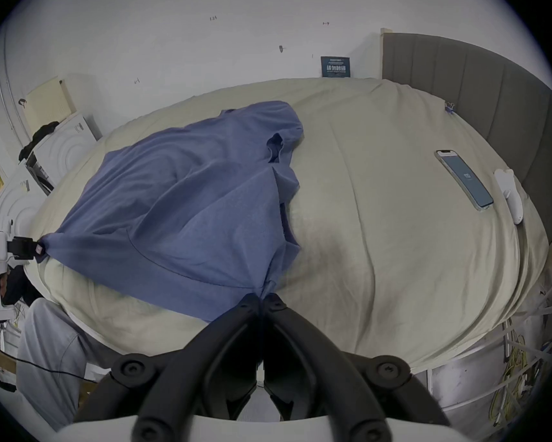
- Which is nearer to us in this shot, pixel column 163, row 79 or pixel column 423, row 221?
[a] pixel column 163, row 79
[b] pixel column 423, row 221
- b
- how far away is pixel column 313, row 76 from the camera in this shot
[a] 0.845m
[b] 1.389m
[c] 2.282m
- a
- For pixel column 363, row 153 and pixel column 345, row 217, which is farther from the camera?
[a] pixel column 345, row 217
[b] pixel column 363, row 153
- b
- Give me the depth of pixel column 237, row 165.
[a] 0.564m
[b] 0.263m
[c] 0.123m
[d] 0.057m
- b
